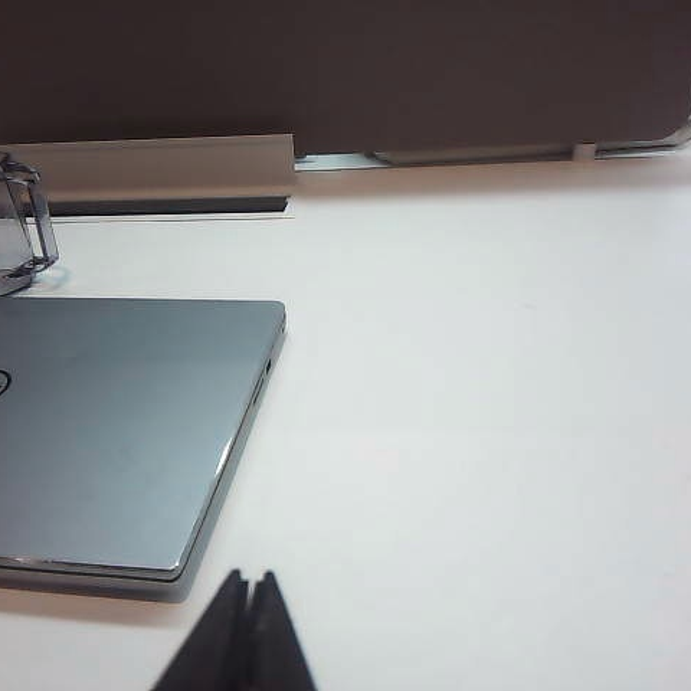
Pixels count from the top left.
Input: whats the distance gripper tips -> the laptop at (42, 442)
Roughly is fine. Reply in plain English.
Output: Distance from the fingertips to the laptop at (42, 442): 27 centimetres.
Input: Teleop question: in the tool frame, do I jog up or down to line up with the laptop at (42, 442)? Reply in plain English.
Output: Move the gripper down.
